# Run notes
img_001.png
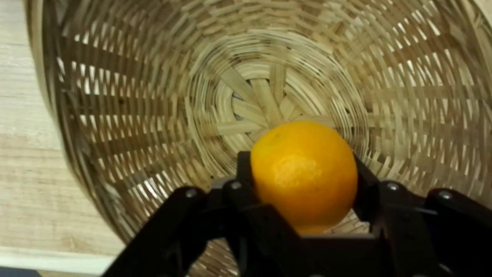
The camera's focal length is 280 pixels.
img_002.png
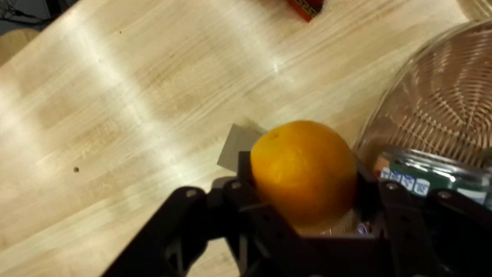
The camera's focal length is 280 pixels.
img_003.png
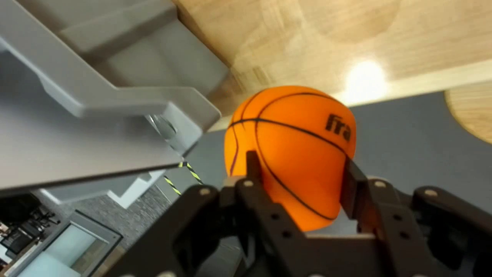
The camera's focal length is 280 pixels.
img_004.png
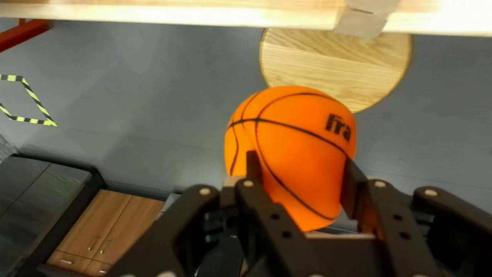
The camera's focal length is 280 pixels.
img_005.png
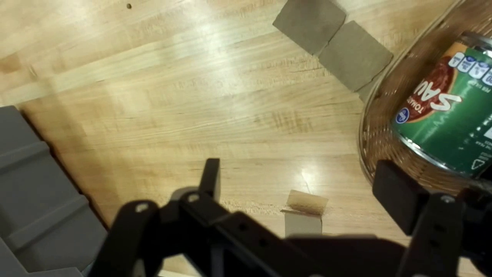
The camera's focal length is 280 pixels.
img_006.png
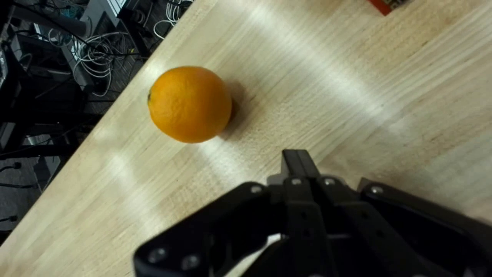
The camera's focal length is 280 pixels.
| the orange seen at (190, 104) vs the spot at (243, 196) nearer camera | The spot at (243, 196). |
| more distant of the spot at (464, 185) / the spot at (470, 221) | The spot at (464, 185). |
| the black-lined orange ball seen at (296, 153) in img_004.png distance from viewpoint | 150 mm. |
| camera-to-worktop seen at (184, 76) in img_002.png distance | 282 mm. |
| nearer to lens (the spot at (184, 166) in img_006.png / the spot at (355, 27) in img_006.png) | The spot at (355, 27) in img_006.png. |
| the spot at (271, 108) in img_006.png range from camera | 203 mm. |
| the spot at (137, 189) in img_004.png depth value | 2717 mm. |
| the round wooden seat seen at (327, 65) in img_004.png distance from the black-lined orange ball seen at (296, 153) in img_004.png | 574 mm. |
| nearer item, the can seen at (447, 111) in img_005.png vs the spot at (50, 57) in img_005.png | The can seen at (447, 111) in img_005.png. |
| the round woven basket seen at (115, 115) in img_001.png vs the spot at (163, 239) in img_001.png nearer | The spot at (163, 239) in img_001.png. |
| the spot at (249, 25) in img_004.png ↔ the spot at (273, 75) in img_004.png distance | 406 mm. |
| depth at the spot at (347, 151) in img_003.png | 159 mm. |
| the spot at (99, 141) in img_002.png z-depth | 320 mm. |
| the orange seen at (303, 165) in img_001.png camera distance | 126 mm. |
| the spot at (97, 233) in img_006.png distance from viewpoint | 332 mm. |
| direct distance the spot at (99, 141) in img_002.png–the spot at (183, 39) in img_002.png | 150 mm. |
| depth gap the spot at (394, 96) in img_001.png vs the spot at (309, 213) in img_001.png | 22 mm. |
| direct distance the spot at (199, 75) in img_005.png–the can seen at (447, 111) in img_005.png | 244 mm. |
